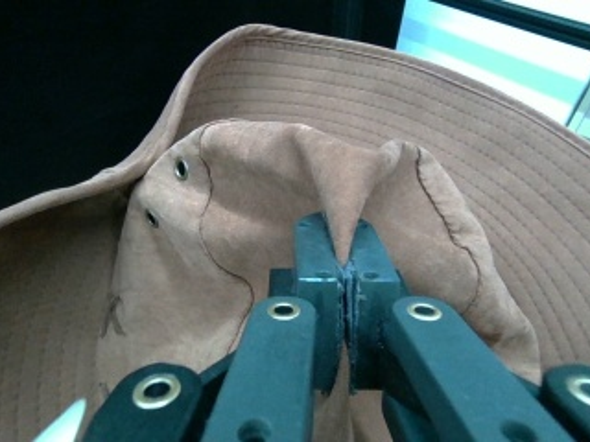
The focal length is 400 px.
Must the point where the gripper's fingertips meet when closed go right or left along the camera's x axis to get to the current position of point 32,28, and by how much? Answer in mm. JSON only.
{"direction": "left", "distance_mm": 656}

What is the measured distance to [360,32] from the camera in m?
1.307

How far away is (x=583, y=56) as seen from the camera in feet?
3.783

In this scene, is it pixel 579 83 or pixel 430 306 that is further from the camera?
pixel 579 83

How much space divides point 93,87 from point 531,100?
137.8 cm

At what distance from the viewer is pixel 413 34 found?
1.450 metres

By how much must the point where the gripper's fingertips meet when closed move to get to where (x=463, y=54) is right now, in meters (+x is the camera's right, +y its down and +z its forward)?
(0.574, -0.584, 1.267)

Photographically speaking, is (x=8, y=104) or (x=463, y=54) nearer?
(x=8, y=104)

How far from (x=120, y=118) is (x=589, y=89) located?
1.437 meters

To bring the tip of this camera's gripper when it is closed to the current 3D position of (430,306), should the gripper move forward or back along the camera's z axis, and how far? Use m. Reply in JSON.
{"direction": "back", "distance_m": 0.039}

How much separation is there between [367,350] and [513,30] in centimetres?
146.3

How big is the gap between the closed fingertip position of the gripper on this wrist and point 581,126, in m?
1.499

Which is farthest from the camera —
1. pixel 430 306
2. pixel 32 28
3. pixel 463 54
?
pixel 463 54

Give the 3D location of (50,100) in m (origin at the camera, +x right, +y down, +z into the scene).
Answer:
(-0.687, -0.340, 1.118)

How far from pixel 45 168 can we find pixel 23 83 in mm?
285

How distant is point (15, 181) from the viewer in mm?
1222

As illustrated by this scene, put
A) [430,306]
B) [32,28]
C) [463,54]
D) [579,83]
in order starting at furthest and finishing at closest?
[463,54], [579,83], [32,28], [430,306]

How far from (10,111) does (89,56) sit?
26.2 centimetres

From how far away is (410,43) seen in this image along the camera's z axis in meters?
1.482

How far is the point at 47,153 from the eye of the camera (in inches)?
47.97

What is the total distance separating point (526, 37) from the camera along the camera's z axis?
48.12 inches

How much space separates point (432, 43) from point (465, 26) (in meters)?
0.132

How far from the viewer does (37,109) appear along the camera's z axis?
111.7cm

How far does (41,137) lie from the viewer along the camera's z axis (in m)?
1.176

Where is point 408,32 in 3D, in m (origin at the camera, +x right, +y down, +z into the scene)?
(0.414, -0.690, 1.457)

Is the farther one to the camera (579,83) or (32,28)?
(579,83)

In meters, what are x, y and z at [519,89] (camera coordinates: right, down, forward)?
(0.744, -0.438, 1.324)
